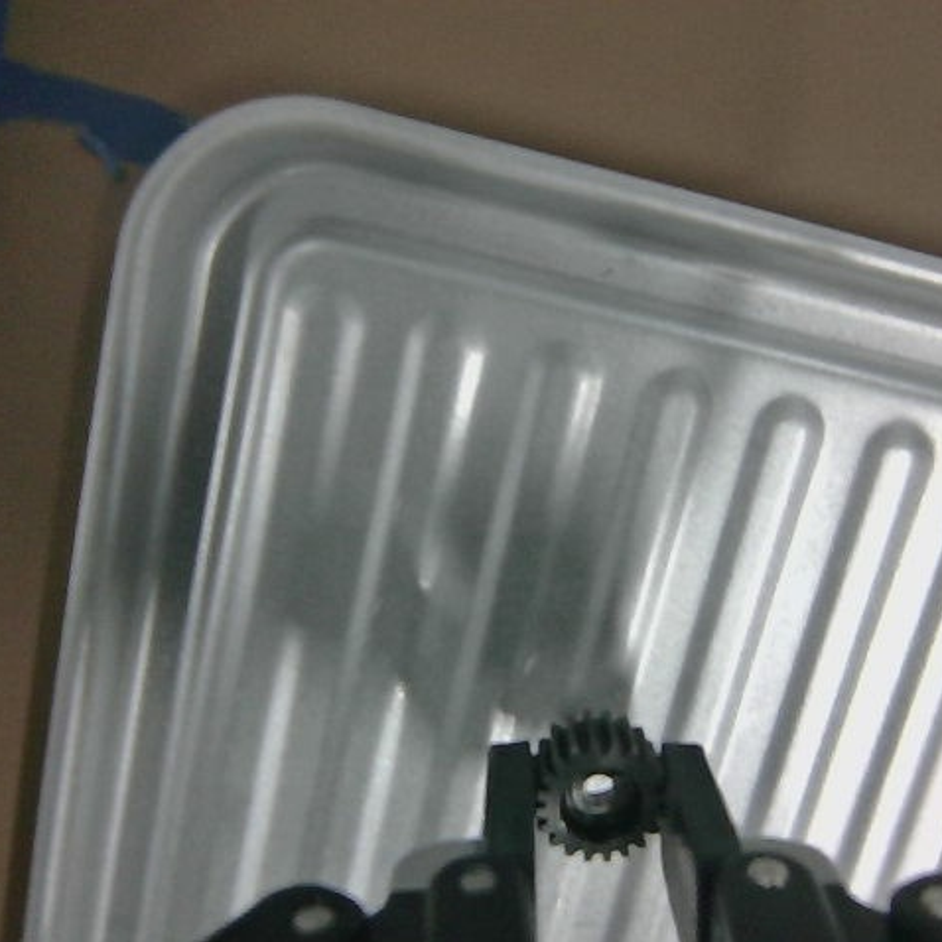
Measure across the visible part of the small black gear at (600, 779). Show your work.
Physical size ≈ 2.1 cm
Endpoints: (600, 714), (600, 854)
Apparent size = 854 - 714 = 140 px
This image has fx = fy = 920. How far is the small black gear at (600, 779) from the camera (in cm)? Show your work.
Depth = focal length · physical size / apparent size = 920 · 2.1 / 140 = 13.8 cm
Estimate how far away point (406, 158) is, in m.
0.143
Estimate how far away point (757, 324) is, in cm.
15.6
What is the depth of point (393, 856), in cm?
17.2
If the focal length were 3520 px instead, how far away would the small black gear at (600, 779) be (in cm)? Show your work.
Depth = focal length · physical size / apparent size = 3520 · 2.1 / 140 = 52.8 cm
